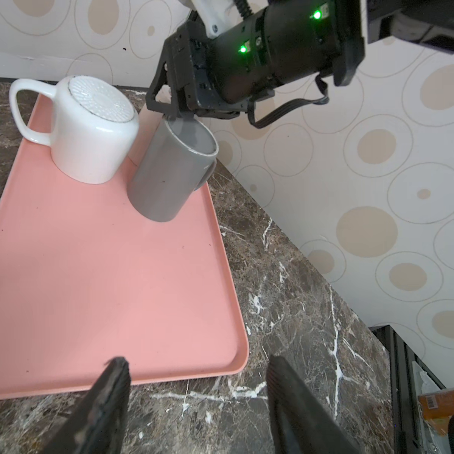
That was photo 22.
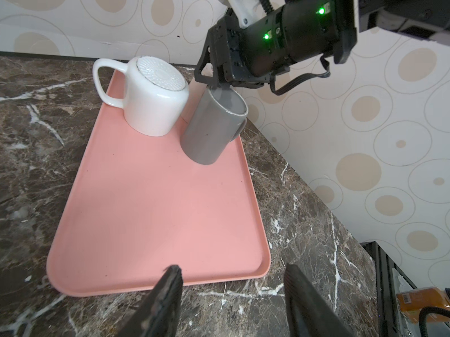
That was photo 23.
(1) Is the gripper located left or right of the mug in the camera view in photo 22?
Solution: right
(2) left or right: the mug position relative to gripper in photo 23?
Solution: left
